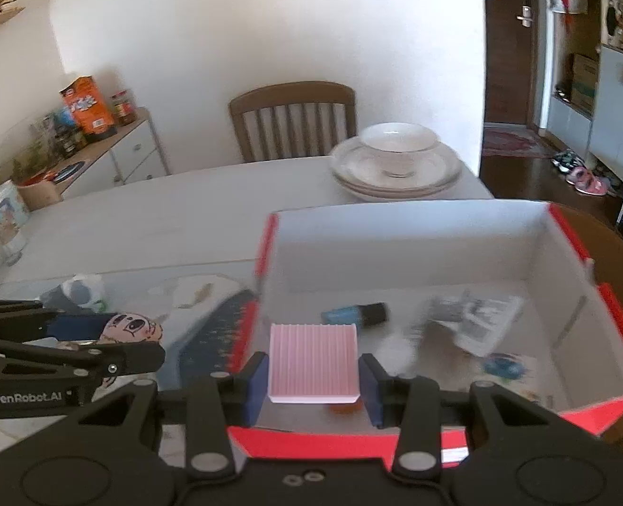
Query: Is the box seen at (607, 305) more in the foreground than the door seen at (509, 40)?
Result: yes
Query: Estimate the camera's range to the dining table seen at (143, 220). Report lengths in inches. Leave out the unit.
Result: 23.5
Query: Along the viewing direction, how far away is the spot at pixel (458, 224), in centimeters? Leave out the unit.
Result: 32.2
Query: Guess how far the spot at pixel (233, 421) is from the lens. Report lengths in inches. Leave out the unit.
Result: 3.6
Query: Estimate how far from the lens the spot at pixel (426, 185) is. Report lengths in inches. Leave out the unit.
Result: 18.4
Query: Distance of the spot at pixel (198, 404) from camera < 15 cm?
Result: yes
